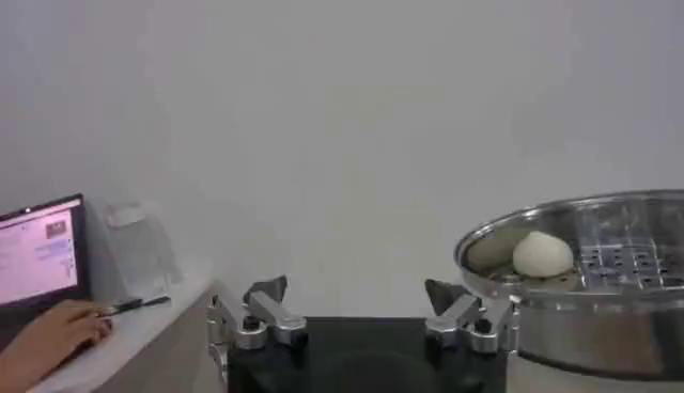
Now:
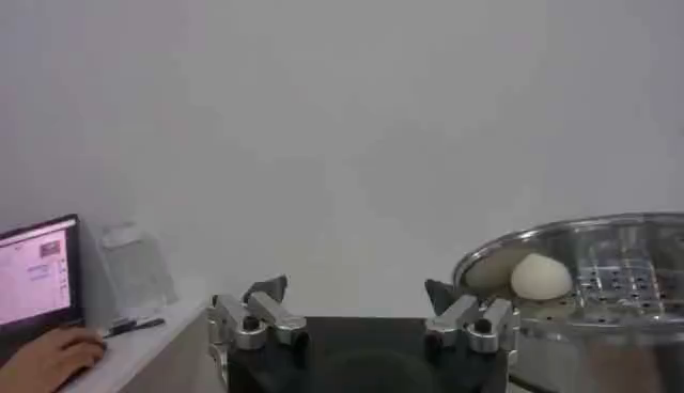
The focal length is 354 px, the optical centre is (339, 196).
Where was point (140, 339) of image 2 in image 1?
[144, 317]
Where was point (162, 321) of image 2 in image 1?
[168, 299]
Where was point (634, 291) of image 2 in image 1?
[635, 267]
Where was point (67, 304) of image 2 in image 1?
[74, 283]
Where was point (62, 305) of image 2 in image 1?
[68, 284]
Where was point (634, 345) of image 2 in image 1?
[632, 315]
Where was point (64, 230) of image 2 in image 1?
[69, 209]
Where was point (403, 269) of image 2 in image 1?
[405, 249]
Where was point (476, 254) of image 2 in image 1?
[478, 232]
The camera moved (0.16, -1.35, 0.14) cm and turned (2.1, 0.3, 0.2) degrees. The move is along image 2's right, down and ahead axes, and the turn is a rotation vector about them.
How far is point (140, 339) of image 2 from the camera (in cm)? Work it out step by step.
Same point in image 1: (144, 317)
Lens distortion: small
Corrected for the turn = (144, 317) rotated by (-2.1, -0.3, -0.2) degrees = (139, 333)
Parallax in y = 333 - 339 = -6 px, too small to triangulate
Depth ~ 61.0 cm
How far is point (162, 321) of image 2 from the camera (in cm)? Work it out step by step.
Same point in image 1: (168, 299)
Lens distortion: small
Corrected for the turn = (168, 299) rotated by (-2.1, -0.3, -0.2) degrees = (164, 314)
Parallax in y = 314 - 321 = -7 px, too small to triangulate
Depth ~ 66.0 cm
